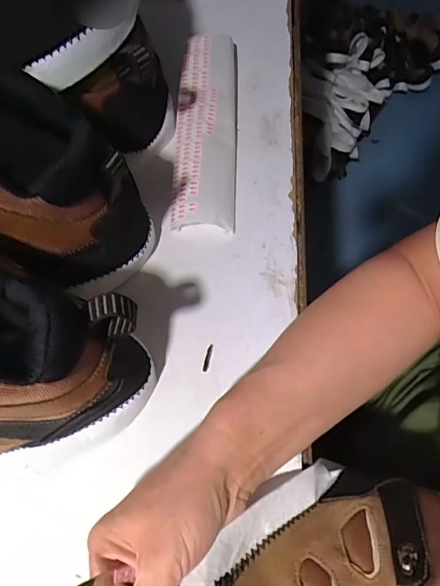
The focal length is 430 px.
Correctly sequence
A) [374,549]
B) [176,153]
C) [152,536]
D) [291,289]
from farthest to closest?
[176,153] > [291,289] > [374,549] > [152,536]

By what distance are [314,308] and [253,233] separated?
0.308ft

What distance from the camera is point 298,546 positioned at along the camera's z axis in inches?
10.21

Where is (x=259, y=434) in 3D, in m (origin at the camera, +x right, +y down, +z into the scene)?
(0.024, 0.085, 0.260)

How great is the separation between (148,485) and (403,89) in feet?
4.75

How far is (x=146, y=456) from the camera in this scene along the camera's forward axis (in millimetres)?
312

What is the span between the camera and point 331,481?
31.3 centimetres

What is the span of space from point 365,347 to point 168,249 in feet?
0.58

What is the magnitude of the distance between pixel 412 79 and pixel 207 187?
4.146ft

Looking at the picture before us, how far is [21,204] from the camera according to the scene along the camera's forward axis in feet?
0.82

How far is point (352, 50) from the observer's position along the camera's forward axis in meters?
1.22

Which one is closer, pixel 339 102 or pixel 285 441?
pixel 285 441

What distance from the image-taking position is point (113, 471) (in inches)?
12.22

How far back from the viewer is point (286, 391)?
0.894 feet

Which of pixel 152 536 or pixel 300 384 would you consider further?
pixel 300 384

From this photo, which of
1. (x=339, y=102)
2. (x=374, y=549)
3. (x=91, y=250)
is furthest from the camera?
(x=339, y=102)

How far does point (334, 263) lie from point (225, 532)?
1.22 metres

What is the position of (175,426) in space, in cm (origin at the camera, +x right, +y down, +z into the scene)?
(-3.3, 9.8, 31.7)

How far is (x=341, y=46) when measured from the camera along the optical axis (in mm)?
1192

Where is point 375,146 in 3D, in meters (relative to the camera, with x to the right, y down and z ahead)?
(0.476, -0.449, 1.331)

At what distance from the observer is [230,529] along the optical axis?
0.25 m

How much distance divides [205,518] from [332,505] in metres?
0.10
